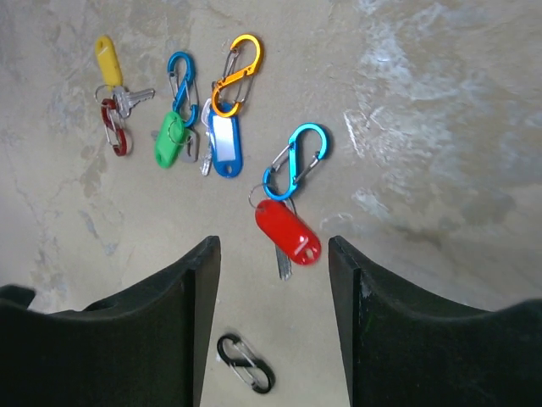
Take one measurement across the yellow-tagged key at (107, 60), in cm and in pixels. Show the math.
Physical size ≈ 4.6 cm
Edge pixels: (100, 36), (115, 86)
Size in the image = √((115 − 100)² + (86 − 36)²) = 52 px
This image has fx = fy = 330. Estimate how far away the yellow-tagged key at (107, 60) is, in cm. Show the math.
Distance = focal length × physical size / size in the image = 330 × 4.6 / 52 = 29.2 cm
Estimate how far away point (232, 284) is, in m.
0.238
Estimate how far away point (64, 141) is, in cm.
34.4
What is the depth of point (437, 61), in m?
0.147
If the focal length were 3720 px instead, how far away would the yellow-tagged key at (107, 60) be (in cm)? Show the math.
Distance = focal length × physical size / size in the image = 3720 × 4.6 / 52 = 329.1 cm
